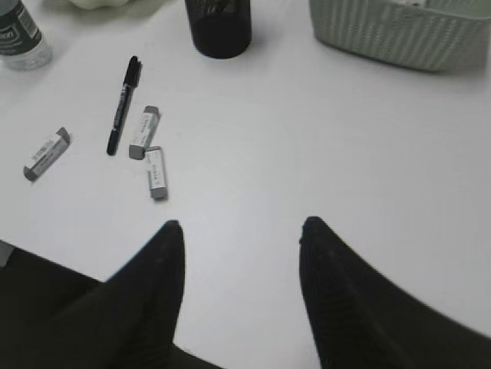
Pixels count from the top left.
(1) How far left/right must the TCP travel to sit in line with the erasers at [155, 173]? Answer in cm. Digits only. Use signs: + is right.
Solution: -8.2
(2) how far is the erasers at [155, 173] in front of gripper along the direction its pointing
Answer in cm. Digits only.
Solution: 23.6
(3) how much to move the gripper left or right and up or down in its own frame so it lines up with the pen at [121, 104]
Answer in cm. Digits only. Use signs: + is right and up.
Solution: (-12.7, -3.1)
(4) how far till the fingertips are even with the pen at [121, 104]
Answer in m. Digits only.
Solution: 0.310
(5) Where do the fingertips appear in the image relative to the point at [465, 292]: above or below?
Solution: above
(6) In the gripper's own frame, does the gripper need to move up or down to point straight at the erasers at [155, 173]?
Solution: down
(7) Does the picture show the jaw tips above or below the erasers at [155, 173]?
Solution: below
